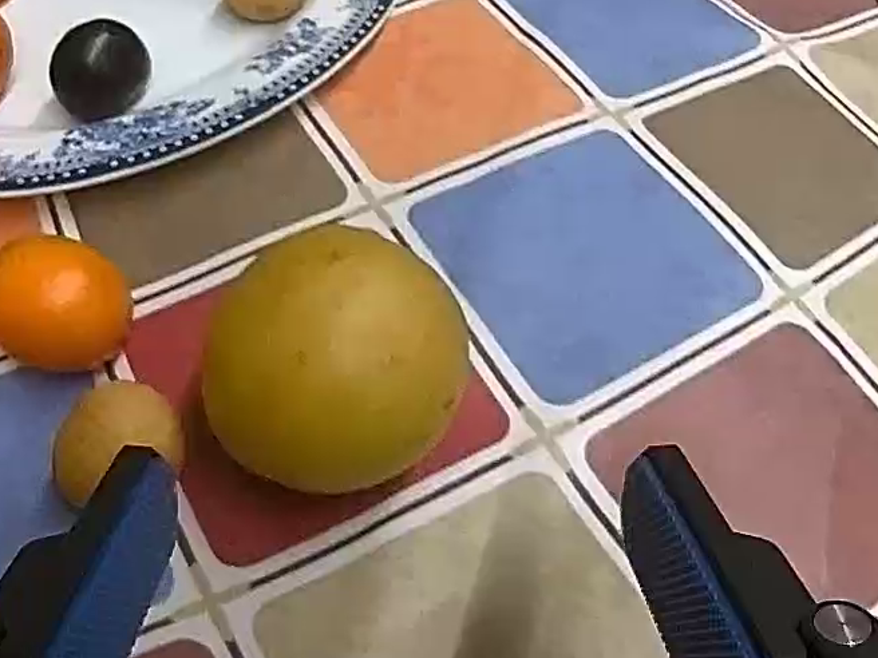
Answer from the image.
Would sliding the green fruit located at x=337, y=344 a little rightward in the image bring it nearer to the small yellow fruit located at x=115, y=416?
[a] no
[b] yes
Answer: a
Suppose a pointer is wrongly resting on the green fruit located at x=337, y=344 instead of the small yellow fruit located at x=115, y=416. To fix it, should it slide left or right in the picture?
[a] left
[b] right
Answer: a
